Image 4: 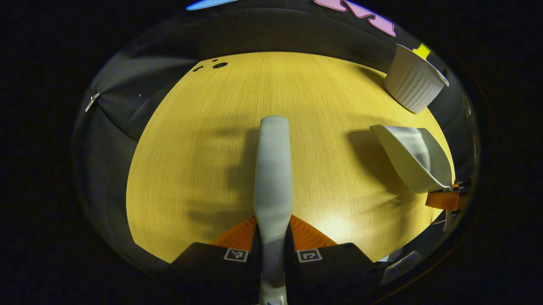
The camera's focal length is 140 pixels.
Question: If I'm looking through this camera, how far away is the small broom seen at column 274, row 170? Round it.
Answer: Approximately 12 centimeters.

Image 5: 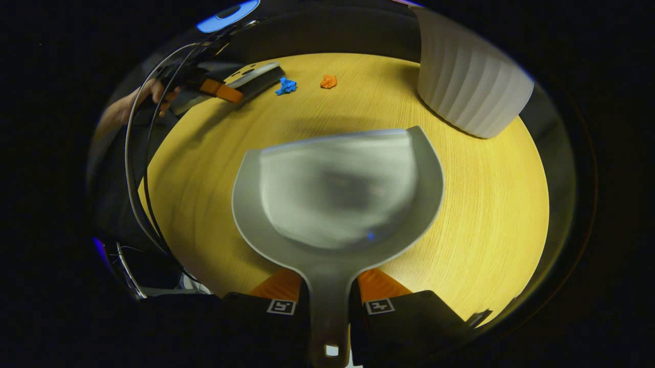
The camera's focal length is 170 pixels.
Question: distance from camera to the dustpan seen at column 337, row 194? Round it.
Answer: Approximately 17 centimeters.

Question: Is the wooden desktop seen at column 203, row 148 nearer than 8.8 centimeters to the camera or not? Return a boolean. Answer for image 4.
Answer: False

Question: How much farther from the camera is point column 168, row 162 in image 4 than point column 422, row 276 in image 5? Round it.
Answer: 6 centimeters.

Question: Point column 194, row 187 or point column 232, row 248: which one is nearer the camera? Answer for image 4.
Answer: Point column 232, row 248.

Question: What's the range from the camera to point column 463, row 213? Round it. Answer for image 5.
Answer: Approximately 14 centimeters.

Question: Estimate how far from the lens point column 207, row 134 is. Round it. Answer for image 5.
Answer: Approximately 27 centimeters.

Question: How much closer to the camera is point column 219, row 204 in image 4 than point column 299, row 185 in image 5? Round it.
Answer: 3 centimeters.

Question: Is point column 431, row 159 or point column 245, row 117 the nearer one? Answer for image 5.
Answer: Point column 431, row 159.

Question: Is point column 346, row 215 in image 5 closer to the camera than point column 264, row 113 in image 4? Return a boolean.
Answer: True

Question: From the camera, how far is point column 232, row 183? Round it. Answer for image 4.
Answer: Approximately 17 centimeters.

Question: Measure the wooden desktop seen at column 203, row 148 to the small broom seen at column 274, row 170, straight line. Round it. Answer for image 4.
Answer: Approximately 14 centimeters.

